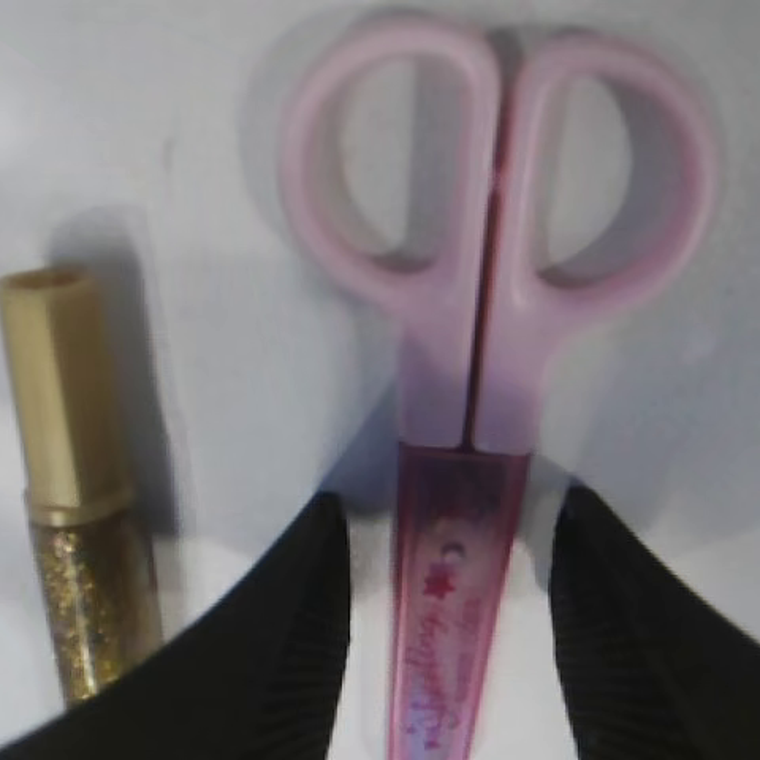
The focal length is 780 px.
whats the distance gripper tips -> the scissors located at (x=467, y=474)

About 16mm.

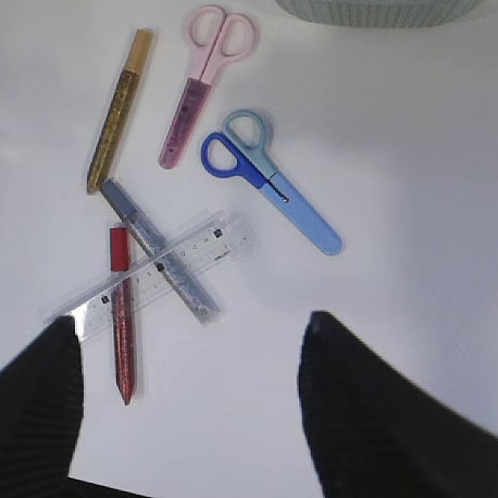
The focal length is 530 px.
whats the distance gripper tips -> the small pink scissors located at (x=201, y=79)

About 304mm.

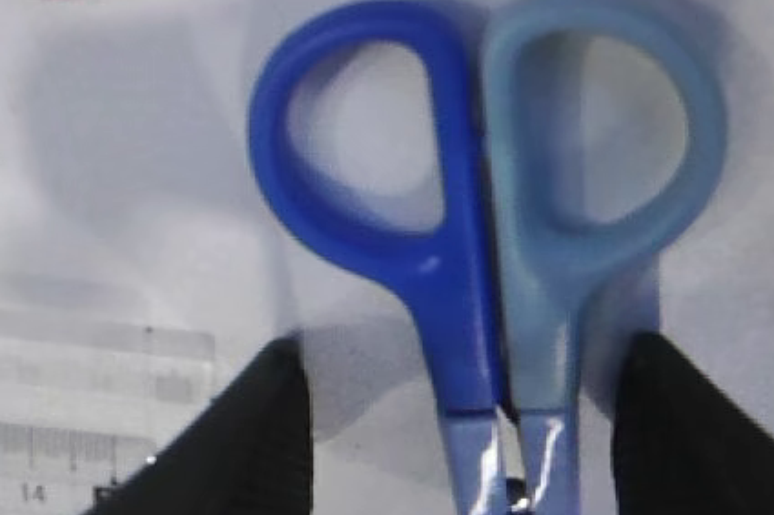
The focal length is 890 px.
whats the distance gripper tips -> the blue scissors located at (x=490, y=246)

About 21mm.

